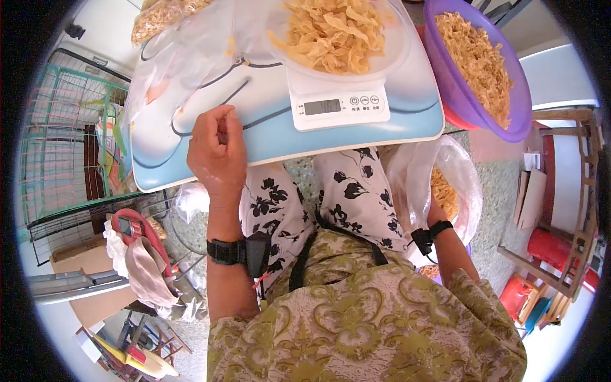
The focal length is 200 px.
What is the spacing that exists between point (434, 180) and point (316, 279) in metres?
0.502

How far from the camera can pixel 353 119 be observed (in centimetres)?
24.8

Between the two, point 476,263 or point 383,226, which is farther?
point 476,263

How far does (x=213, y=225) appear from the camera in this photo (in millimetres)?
249

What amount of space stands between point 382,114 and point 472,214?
1.279ft

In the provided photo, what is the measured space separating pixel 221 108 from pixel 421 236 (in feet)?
1.553

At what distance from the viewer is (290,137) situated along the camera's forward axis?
0.863 ft

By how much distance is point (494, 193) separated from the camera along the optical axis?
0.812 meters

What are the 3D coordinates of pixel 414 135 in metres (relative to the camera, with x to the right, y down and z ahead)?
(0.158, -0.088, 0.271)

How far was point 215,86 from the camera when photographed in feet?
0.808

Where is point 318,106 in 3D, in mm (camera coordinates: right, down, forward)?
(6, -112, 243)

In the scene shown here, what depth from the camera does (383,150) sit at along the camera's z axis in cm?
66.6

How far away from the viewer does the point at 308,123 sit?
0.245 meters

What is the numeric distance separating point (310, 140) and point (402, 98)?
15.9 centimetres

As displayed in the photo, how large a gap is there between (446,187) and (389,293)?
1.690 feet

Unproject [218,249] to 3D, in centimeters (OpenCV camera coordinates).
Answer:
(-13.4, 8.3, 24.7)

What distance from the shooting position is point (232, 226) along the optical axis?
0.252 metres

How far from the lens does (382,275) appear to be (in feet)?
0.781

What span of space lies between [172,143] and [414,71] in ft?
1.386
